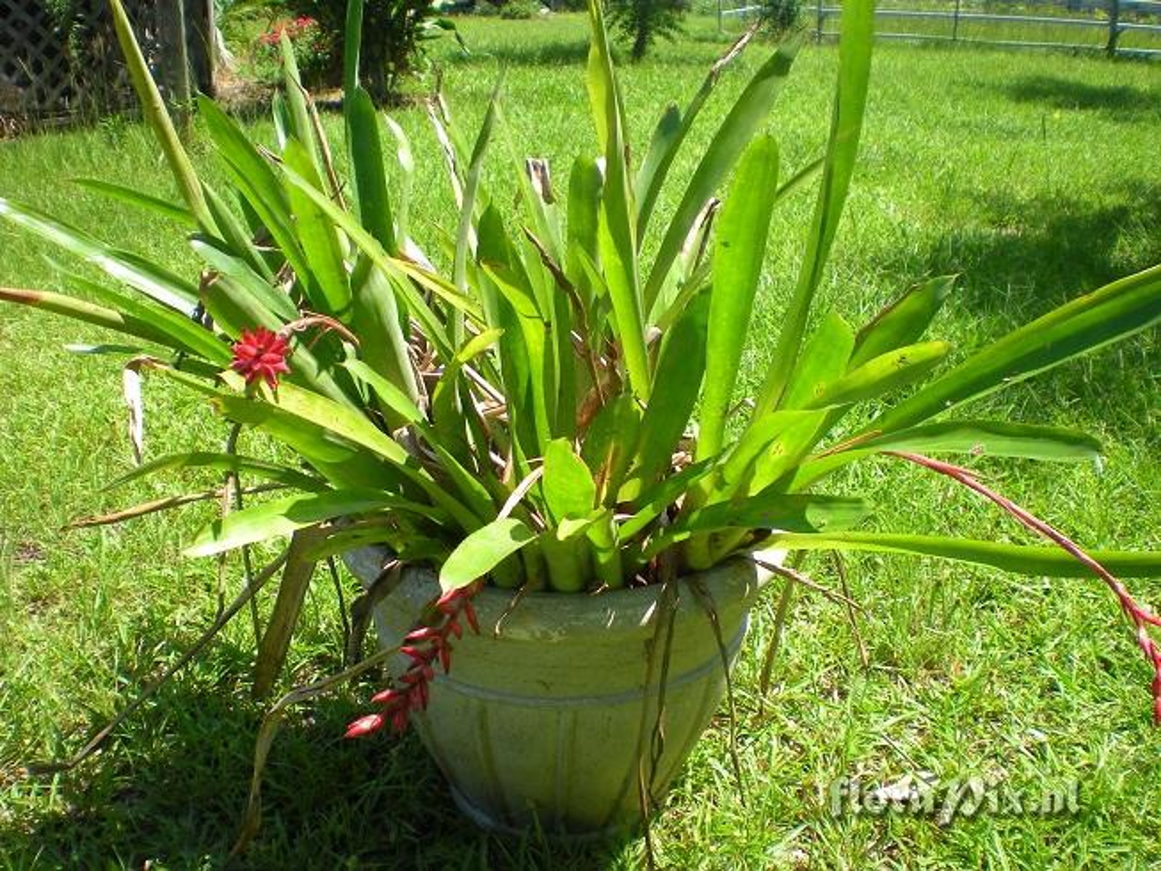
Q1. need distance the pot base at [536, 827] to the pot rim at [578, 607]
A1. 35 centimeters

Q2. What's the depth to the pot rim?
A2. 168 centimeters

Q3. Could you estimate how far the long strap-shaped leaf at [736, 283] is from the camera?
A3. 165 centimeters

